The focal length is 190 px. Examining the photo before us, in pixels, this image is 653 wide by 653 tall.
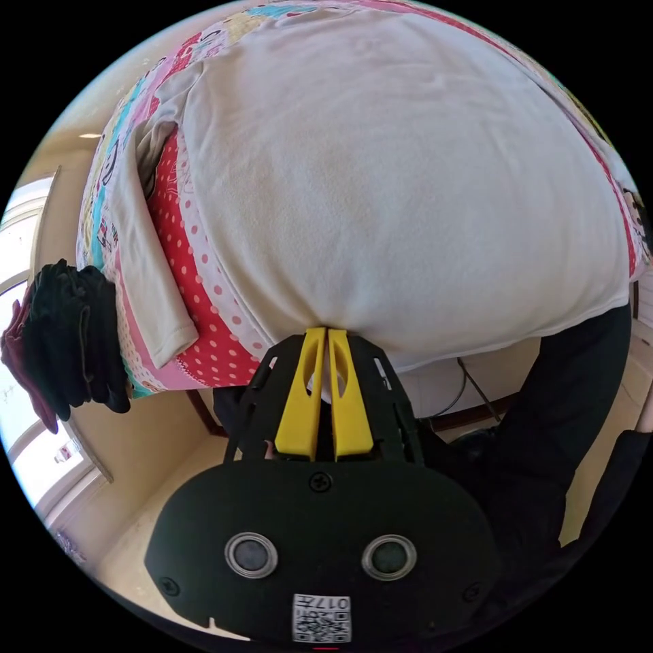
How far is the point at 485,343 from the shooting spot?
0.126 m

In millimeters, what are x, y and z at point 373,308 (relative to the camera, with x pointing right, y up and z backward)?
(29, 16, -120)

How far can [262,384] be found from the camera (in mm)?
85

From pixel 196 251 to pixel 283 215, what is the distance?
0.089 meters

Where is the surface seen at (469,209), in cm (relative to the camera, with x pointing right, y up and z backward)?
(8.3, 7.3, -8.0)

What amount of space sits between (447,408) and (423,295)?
2.812 ft

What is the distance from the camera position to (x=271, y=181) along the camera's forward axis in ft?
0.318

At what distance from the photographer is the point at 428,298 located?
11.0 cm

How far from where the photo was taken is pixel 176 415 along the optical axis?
0.973m

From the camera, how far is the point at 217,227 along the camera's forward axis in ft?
0.363

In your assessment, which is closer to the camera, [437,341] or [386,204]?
[386,204]

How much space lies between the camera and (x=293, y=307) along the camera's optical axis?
0.130 m

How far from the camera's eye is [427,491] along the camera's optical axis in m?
0.041

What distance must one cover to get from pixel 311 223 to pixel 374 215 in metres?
0.038

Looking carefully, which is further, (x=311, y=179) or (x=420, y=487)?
(x=311, y=179)

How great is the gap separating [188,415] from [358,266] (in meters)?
1.523

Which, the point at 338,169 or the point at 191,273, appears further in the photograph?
the point at 191,273

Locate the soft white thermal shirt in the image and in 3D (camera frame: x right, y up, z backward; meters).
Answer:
[408, 183], at (0.046, 0.086, -0.084)
